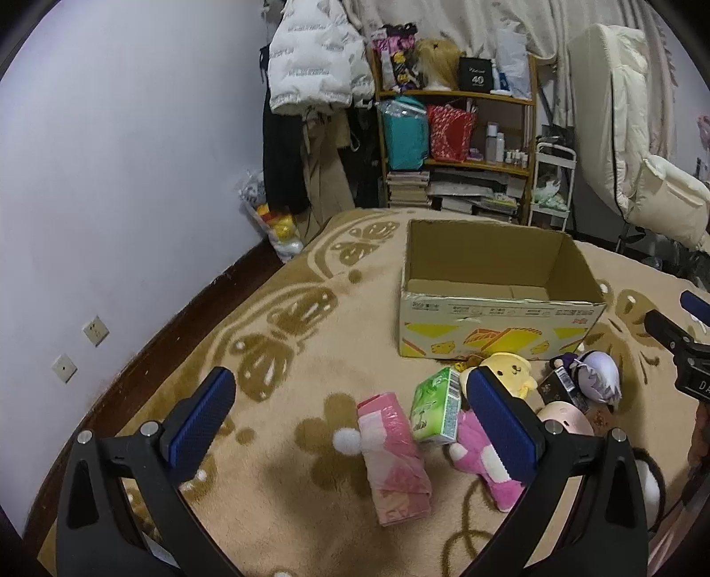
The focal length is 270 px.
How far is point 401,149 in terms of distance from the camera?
41.39 inches

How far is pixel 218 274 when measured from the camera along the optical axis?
3.948ft

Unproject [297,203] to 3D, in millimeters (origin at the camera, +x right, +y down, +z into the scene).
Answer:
(-238, -381, 1161)

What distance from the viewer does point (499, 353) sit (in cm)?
28.1

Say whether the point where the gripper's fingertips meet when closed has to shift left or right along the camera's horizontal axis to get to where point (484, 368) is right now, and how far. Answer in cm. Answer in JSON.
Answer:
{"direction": "right", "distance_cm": 5.3}

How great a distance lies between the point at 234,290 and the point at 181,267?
12.87 inches

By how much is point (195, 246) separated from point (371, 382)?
1.05m

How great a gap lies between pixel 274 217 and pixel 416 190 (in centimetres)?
65.9

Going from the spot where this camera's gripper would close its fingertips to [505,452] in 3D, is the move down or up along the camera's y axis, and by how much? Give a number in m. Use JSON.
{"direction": "down", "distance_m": 0.017}

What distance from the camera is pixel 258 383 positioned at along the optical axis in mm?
327

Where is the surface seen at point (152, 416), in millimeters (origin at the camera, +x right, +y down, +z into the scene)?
(-281, 179, 280)

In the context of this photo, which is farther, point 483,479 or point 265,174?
point 265,174

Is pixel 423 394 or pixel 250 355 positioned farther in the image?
pixel 250 355

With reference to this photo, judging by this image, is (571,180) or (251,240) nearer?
(571,180)

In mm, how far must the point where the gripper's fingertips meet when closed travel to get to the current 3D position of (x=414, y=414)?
165

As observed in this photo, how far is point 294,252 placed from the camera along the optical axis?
1.33 m

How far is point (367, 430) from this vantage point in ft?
0.80

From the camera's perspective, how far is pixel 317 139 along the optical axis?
1036mm

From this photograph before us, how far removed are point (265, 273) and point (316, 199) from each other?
483 mm

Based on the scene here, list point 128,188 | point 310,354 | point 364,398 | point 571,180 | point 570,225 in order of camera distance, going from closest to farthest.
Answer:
point 364,398, point 310,354, point 128,188, point 571,180, point 570,225

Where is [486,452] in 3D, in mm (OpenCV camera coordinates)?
(122, 147, 193)

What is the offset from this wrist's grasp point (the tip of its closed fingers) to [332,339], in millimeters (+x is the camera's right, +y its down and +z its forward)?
(-25, 32, 232)

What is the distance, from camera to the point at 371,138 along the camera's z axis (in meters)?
1.20

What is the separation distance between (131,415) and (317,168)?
131.5cm

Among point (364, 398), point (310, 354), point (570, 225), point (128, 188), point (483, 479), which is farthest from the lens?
point (570, 225)

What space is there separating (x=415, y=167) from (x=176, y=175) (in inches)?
39.89

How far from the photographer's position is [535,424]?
2.39 inches
